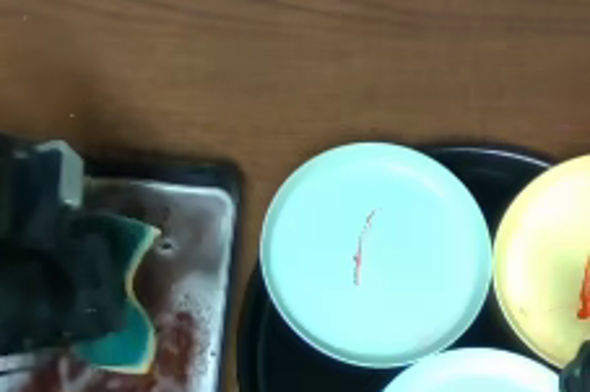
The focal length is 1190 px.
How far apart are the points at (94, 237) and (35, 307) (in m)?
0.062
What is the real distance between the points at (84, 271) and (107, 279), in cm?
1.8
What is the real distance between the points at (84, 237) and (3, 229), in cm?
7.9
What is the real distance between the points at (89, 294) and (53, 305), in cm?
2.9
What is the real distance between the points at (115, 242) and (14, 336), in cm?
8.9
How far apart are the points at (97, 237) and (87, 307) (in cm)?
4.4
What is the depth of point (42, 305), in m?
0.707
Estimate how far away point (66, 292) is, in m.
0.727
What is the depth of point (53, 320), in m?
0.723
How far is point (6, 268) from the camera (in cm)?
68.5
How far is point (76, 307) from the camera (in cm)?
73.9
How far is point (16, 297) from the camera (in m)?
0.684
